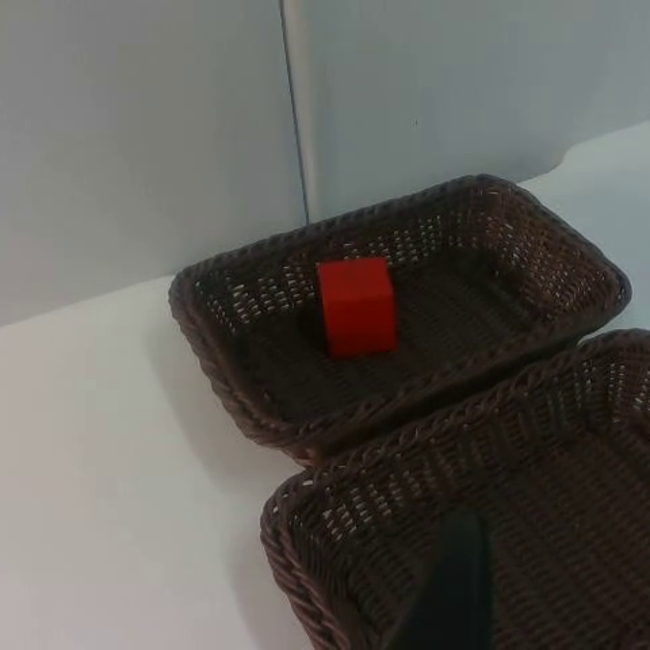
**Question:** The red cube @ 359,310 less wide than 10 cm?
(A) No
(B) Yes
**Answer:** B

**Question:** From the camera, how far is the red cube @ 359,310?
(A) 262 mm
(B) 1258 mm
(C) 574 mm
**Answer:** C

